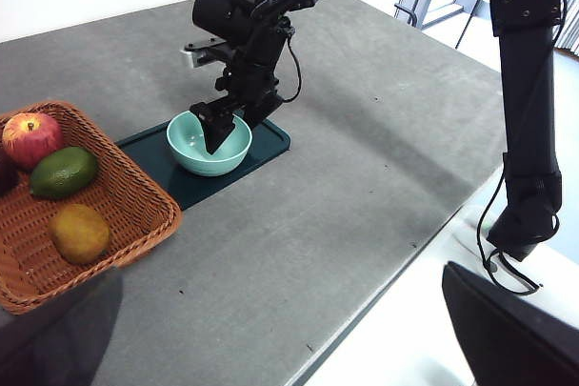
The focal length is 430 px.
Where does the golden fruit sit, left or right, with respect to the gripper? left
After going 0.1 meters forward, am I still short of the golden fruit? yep
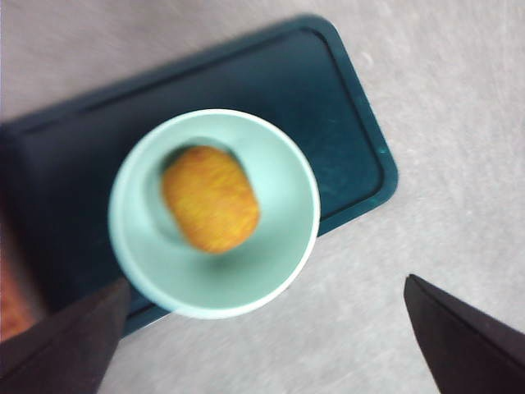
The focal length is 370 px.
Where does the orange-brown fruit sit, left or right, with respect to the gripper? left
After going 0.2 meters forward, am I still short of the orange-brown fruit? nope
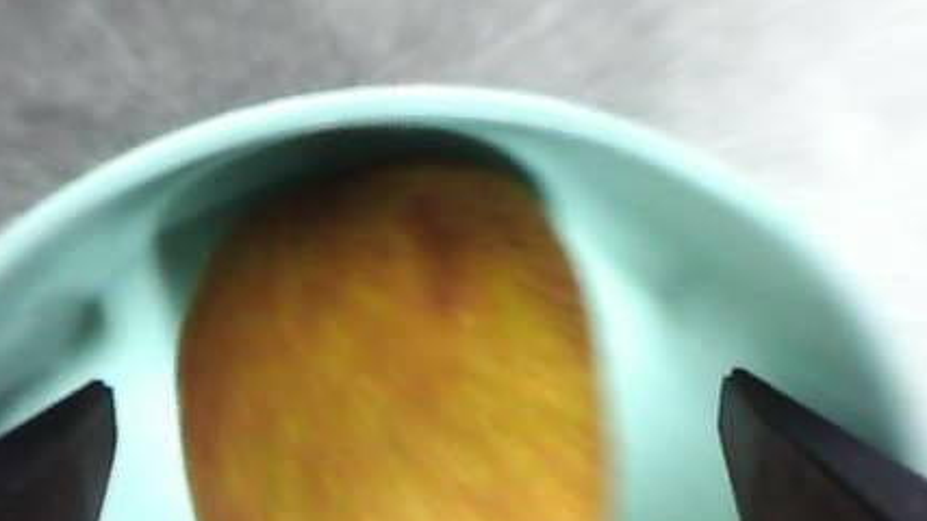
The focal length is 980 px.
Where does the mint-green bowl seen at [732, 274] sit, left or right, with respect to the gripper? right
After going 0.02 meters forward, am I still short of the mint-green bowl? yep
